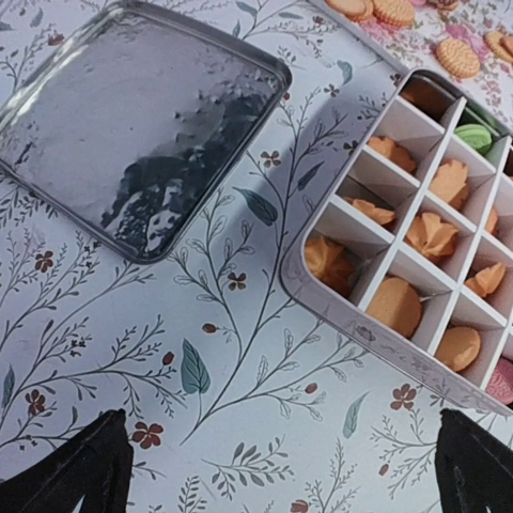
- Which way to the tray at (507, 331) from the tool tip, left or right?
- Right, I think.
- Quick check: fingertips to the tray at (507, 331), along the approach axis, how far?
- Approx. 3 in.
